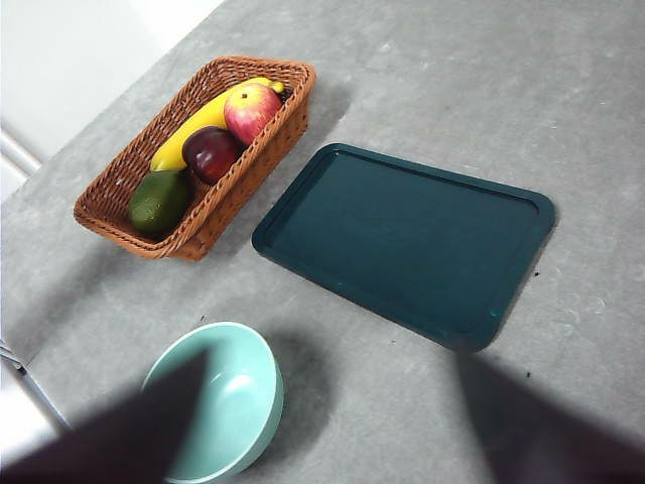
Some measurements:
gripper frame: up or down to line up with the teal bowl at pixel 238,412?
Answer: down
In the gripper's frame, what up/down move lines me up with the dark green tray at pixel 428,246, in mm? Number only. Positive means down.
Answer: 82
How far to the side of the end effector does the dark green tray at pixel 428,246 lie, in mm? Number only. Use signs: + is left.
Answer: -89
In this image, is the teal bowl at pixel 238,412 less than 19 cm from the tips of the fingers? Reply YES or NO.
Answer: NO.
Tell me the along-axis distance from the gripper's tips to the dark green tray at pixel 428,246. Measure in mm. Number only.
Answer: 277
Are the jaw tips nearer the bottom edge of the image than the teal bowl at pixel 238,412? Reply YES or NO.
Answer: NO.
